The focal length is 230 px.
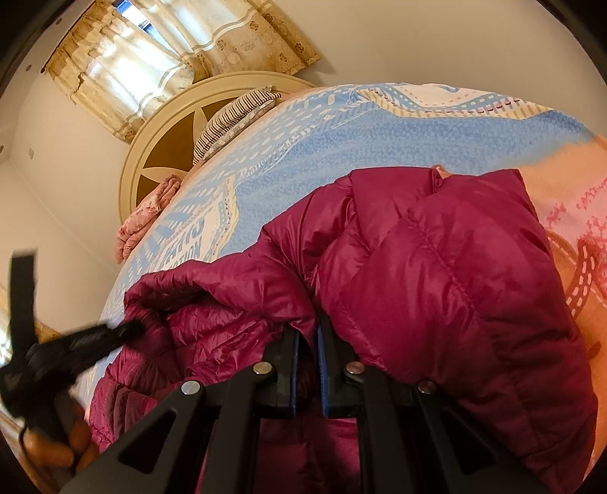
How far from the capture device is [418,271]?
82 mm

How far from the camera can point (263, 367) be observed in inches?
2.92

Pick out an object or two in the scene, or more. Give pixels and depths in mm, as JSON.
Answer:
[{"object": "headboard", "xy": [159, 125], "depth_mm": 1158}, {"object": "dark pink puffy jacket", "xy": [436, 266], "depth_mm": 79}, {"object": "folded pink cloth", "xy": [146, 213], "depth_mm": 1019}, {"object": "striped pillow", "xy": [235, 118], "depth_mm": 1064}]

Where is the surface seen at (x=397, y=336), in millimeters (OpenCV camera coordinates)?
(37, 30, 83)

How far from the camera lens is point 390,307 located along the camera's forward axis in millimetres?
87

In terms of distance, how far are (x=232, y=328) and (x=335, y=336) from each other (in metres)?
0.071

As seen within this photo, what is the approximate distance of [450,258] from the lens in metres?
0.077

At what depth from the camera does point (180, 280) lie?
14.9 centimetres

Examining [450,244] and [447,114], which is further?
[447,114]

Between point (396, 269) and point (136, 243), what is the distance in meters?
1.397

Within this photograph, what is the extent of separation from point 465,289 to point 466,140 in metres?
0.157

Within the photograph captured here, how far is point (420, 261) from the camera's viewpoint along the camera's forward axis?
8.4 cm

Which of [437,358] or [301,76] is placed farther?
[301,76]

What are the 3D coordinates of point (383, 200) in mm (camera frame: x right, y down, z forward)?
(43, -31, 116)

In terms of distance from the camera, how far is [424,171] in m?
0.111

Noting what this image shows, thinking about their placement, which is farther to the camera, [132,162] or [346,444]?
[132,162]

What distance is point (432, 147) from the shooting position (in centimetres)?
16.2

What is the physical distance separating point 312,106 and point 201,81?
1.170 meters
